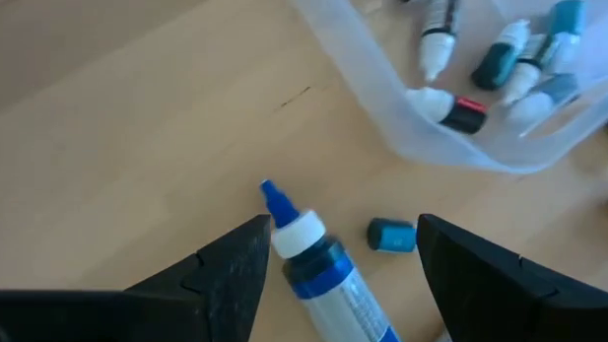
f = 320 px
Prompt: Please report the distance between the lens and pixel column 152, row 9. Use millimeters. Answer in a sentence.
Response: The z-distance from the camera to pixel column 152, row 9 is 183 mm.

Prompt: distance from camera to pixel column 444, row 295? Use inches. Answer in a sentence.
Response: The camera is separated from pixel column 444, row 295 by 3.3 in.

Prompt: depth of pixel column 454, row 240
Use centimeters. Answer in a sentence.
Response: Pixel column 454, row 240 has a depth from the camera of 7.9 cm.

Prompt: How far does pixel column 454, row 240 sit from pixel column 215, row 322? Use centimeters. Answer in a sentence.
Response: A string stretched from pixel column 215, row 322 to pixel column 454, row 240 would measure 5.9 cm.

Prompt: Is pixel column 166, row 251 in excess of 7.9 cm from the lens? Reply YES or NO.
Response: YES

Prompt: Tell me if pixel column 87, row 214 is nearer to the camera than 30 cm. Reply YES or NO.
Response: YES

